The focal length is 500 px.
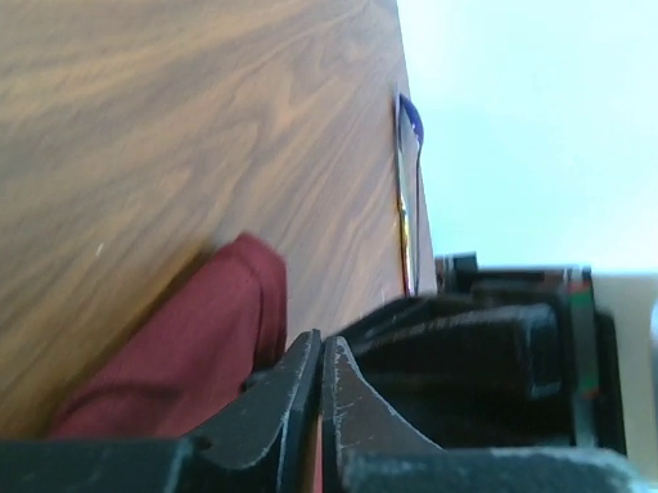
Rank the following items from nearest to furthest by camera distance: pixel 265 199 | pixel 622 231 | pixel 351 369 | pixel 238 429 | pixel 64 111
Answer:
pixel 238 429 → pixel 351 369 → pixel 64 111 → pixel 265 199 → pixel 622 231

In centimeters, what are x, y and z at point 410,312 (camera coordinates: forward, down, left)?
(19.7, 2.6, -3.2)

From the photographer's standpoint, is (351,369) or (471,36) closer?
(351,369)

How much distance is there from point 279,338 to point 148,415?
0.228 feet

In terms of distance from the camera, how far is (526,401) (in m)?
0.134

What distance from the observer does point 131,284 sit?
156 mm

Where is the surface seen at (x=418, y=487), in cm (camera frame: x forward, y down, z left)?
(3.1, 1.5, -0.6)

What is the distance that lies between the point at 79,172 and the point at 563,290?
13.5cm

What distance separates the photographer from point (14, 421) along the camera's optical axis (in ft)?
0.390

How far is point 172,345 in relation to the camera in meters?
0.149

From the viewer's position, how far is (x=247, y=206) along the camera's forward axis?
22.2 centimetres

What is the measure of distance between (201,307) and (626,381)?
0.125 m

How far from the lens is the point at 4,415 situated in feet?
0.383

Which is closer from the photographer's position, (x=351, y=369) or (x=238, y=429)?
(x=238, y=429)

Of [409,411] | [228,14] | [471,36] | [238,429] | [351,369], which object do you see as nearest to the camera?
[238,429]

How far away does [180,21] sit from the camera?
0.183 metres

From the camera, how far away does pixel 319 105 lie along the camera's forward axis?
304mm

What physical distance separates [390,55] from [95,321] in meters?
0.410

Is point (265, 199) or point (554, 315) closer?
point (554, 315)

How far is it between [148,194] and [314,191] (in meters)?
0.138

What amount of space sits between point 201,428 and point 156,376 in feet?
0.224

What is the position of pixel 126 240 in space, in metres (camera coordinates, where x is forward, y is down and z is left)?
(0.155, -0.002, 0.061)

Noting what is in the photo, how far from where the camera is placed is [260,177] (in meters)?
0.233
